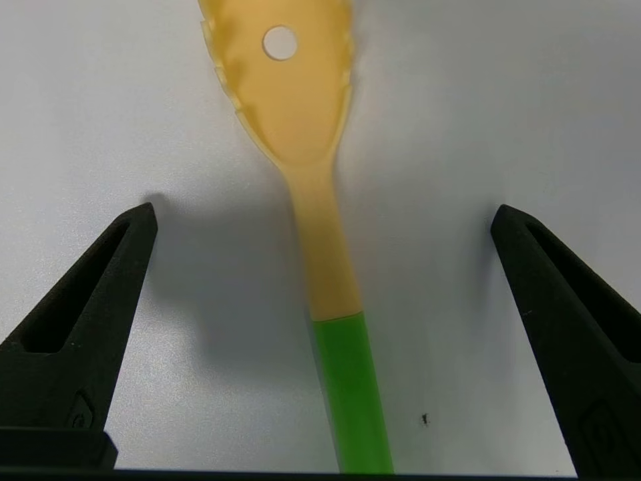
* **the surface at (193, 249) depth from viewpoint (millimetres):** 120
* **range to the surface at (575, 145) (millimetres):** 123
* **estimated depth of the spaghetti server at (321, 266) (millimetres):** 115
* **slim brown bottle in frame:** No
